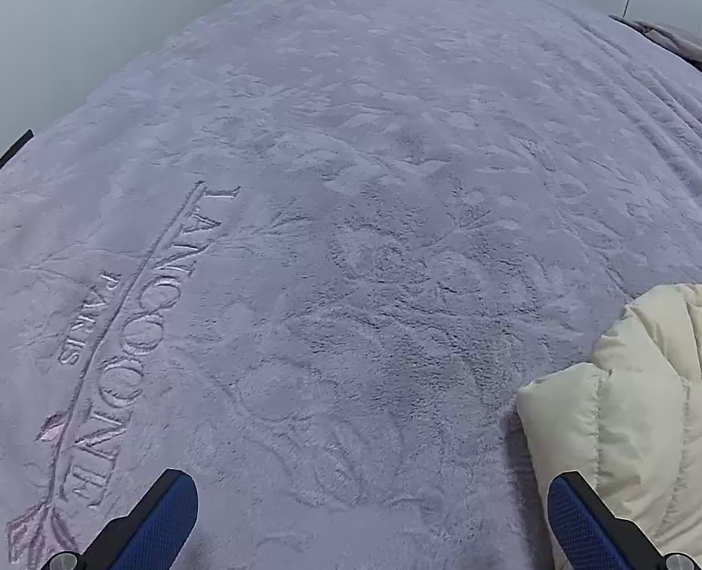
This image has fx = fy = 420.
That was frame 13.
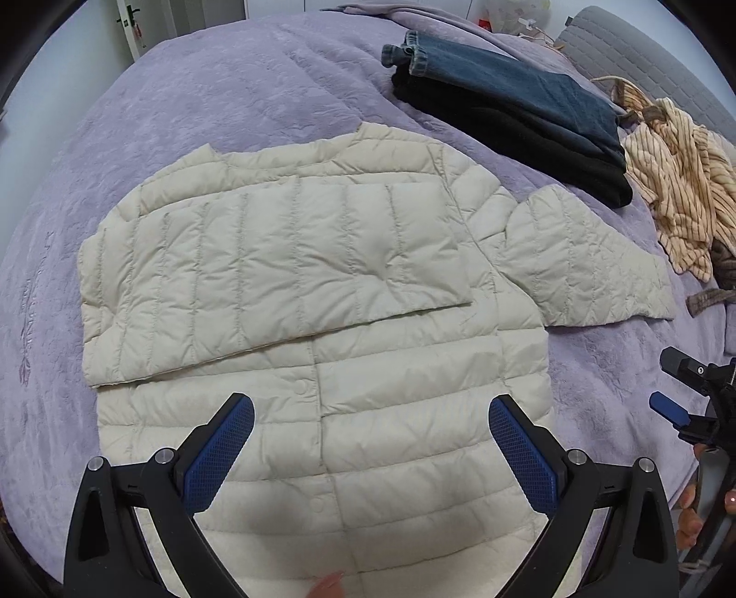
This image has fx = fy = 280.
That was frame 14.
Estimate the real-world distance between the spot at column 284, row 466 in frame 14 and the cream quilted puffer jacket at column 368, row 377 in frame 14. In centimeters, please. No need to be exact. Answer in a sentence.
The distance from the spot at column 284, row 466 in frame 14 to the cream quilted puffer jacket at column 368, row 377 in frame 14 is 8 centimetres.
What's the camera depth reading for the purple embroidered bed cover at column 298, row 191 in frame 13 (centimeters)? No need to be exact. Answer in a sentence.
The depth of the purple embroidered bed cover at column 298, row 191 in frame 13 is 24 centimetres.
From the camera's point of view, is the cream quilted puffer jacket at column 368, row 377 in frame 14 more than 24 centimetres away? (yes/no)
no
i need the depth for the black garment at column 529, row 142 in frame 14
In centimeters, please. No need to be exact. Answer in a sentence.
From where the picture was taken, the black garment at column 529, row 142 in frame 14 is about 30 centimetres away.
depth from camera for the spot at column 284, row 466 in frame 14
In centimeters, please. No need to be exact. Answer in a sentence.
By my estimate, the spot at column 284, row 466 in frame 14 is 16 centimetres from the camera.
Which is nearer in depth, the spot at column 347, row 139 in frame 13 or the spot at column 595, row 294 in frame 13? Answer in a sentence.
The nearer to the camera, of the spot at column 347, row 139 in frame 13 and the spot at column 595, row 294 in frame 13, is the spot at column 595, row 294 in frame 13.
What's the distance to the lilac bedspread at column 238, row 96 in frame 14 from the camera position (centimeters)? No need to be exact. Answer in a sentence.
The z-distance from the camera to the lilac bedspread at column 238, row 96 in frame 14 is 32 centimetres.
